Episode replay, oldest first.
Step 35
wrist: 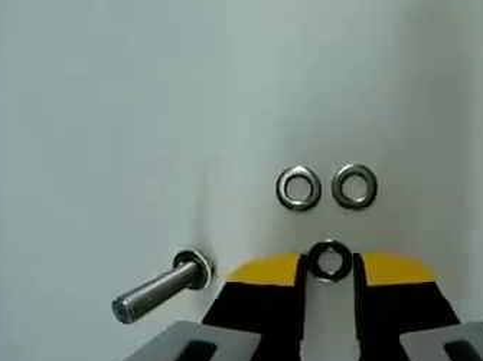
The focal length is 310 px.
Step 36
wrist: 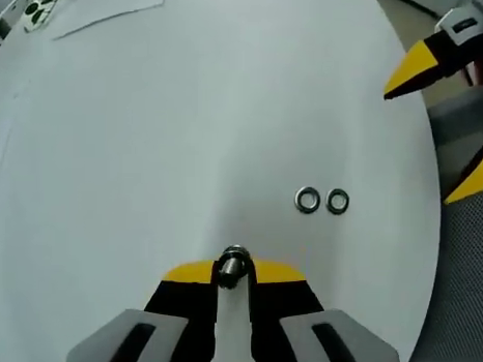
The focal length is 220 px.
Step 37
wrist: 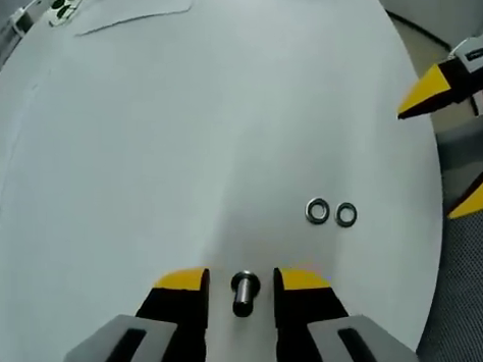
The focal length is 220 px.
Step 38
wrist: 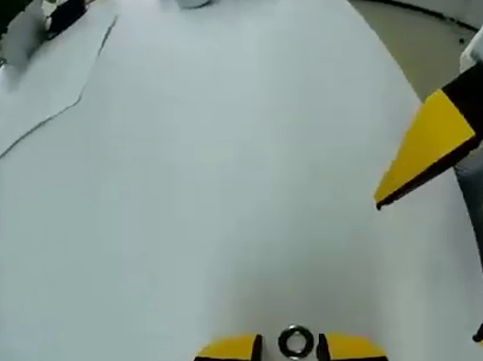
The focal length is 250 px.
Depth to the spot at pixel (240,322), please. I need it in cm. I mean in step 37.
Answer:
~13.8 cm
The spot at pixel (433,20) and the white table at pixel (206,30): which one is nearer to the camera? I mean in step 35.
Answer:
the spot at pixel (433,20)
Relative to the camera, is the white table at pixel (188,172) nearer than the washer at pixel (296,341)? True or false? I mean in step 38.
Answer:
false
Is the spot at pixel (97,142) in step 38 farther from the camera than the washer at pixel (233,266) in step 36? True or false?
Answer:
true
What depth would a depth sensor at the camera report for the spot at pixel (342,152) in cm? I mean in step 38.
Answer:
~15.7 cm
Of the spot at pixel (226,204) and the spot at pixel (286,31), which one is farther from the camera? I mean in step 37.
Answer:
the spot at pixel (286,31)
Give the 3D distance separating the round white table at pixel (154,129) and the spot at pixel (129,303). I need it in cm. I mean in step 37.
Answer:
~15.5 cm
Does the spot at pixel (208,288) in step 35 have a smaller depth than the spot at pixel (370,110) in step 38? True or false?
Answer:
true
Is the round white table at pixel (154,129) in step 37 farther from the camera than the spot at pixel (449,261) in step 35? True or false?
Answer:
true
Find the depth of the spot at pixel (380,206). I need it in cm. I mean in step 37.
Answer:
~15.5 cm
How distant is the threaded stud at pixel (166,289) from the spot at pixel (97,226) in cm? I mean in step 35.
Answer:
~8.0 cm
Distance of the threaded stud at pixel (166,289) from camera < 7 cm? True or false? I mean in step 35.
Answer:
false
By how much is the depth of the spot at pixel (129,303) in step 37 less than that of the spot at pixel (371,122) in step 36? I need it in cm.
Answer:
2.5 cm
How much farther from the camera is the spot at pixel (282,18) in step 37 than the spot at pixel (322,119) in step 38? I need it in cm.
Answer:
4.6 cm
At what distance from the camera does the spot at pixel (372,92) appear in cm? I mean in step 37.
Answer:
~18.3 cm
